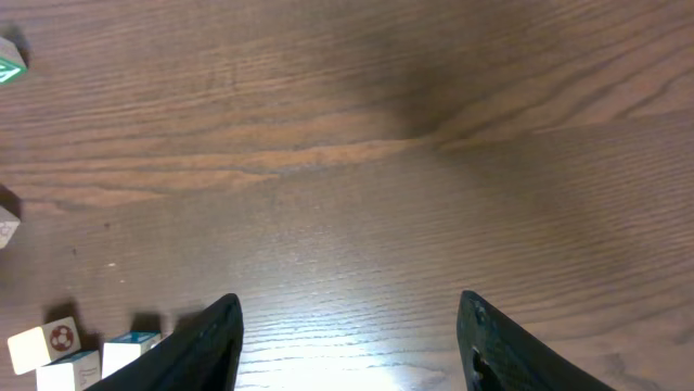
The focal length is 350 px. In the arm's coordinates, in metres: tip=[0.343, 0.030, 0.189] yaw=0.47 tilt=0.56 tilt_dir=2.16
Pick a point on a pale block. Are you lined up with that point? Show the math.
Pale block: at (47, 342)
Where the gripper would land: (362, 267)
Gap right in the picture ≈ -0.251 m
Gap up in the picture ≈ -0.060 m
Picture right, in the arm's axes = (cos(yaw), sin(yaw)) = (cos(0.47), sin(0.47)) = (0.892, 0.453)
Picture up, in the arm's axes = (-sin(yaw), cos(yaw)) = (-0.453, 0.892)
Move = gap right × picture right + gap up × picture up = -0.251 × (0.892, 0.453) + (-0.060) × (-0.453, 0.892) = (-0.197, -0.167) m
New position = tip + move = (0.343, 0.030) + (-0.197, -0.167) = (0.146, -0.137) m
Distance to move = √((-0.197)² + (-0.167)²) = 0.258 m
Lined up (within 0.02 m)? 0.258 ≥ 0.02, so no
